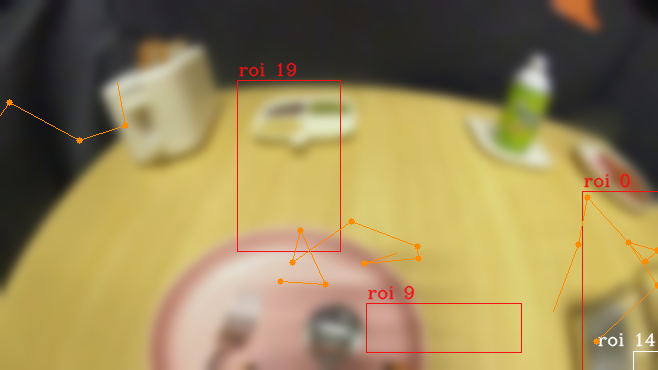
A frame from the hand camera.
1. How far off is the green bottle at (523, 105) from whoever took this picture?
I'd estimate 0.355 m.
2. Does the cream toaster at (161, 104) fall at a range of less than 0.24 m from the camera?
no
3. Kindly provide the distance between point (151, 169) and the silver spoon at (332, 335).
The distance is about 0.384 m.
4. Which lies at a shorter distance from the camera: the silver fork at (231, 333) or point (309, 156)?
Pretty sure it's the silver fork at (231, 333).
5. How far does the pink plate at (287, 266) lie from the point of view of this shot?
The depth is 0.248 m.
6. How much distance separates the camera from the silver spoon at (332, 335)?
Somewhere near 0.191 m.
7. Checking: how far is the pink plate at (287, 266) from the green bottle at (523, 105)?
The distance is about 0.405 m.
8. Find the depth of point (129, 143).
That's 0.376 m.
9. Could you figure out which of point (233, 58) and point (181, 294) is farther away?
My answer is point (233, 58).
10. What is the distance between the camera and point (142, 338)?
I'd estimate 0.193 m.
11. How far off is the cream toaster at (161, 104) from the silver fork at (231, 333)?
Straight line: 0.342 m.
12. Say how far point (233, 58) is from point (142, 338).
Roughly 0.770 m in a straight line.
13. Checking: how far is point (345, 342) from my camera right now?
0.188 m, roughly.
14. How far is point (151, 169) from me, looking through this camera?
Approximately 0.405 m.
